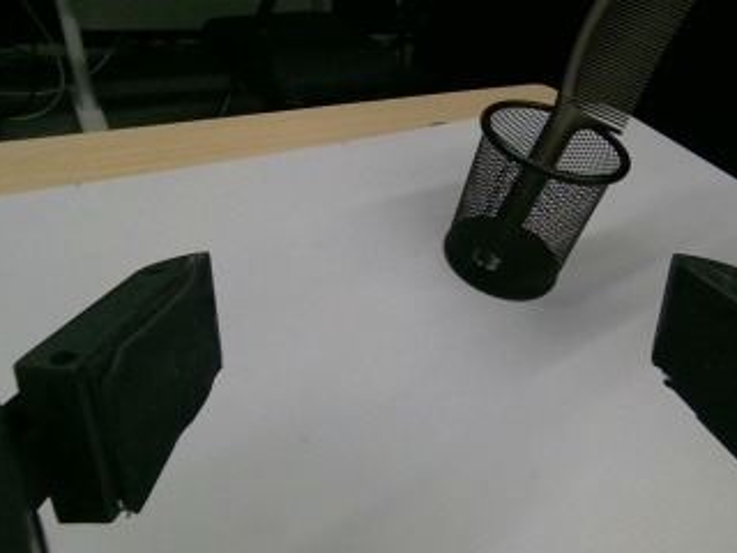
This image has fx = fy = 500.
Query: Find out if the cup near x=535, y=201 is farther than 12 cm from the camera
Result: Yes.
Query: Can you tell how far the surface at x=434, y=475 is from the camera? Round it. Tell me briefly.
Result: The depth is 23 cm.
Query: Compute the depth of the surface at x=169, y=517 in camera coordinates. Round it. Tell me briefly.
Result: I'd estimate 20 cm.
